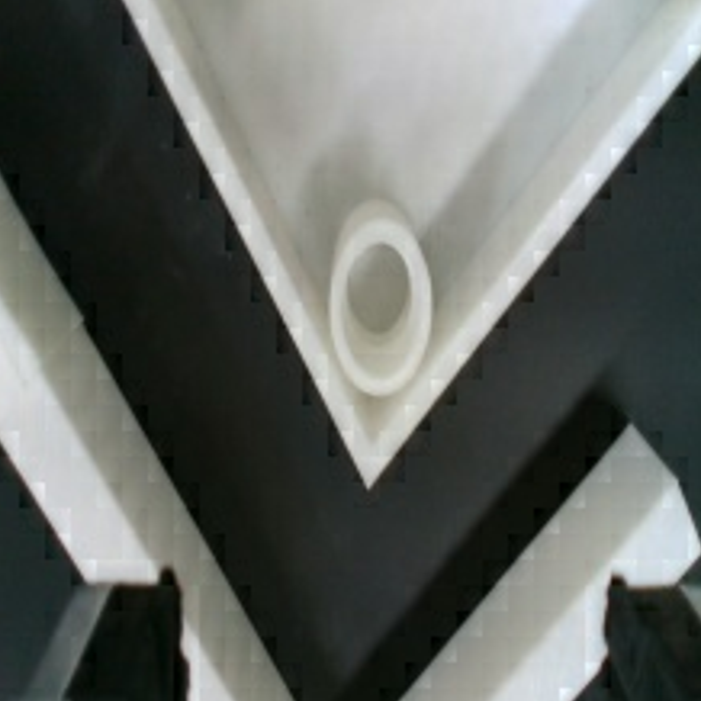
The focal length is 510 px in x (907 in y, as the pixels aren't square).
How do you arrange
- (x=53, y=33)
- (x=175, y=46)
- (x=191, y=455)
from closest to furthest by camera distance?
(x=175, y=46), (x=53, y=33), (x=191, y=455)

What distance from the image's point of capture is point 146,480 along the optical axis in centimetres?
18.6

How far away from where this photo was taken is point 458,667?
200 mm

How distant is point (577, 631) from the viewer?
183 mm

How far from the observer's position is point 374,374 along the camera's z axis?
0.164 metres

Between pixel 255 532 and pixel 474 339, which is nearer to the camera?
pixel 474 339

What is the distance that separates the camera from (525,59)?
177 mm

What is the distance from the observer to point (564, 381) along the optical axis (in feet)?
0.648

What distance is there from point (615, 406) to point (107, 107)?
199mm

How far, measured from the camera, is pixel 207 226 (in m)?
0.184

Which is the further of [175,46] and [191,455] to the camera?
[191,455]

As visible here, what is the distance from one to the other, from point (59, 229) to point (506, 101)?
0.527 ft

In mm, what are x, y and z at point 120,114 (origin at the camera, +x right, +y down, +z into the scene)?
(-79, -46, 177)

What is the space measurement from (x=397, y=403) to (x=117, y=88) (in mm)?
113

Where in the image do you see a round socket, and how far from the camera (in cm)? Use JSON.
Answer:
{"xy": [381, 300], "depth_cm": 18.8}

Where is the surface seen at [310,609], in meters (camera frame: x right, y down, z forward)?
(-0.017, 0.060, 0.210)

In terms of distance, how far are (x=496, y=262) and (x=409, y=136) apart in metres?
0.040

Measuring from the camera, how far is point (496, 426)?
0.655 ft
